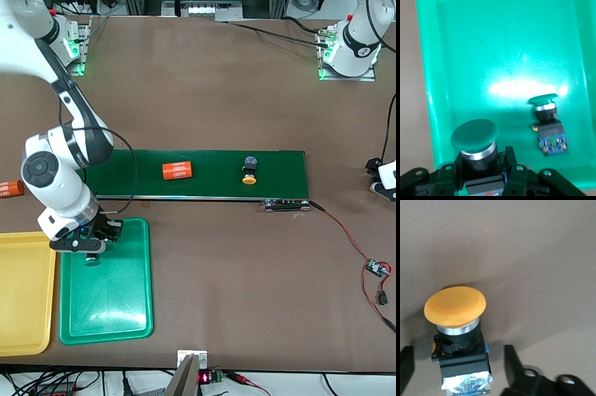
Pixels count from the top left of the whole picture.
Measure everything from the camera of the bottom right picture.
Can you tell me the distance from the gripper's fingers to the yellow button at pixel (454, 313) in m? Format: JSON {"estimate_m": 0.066}
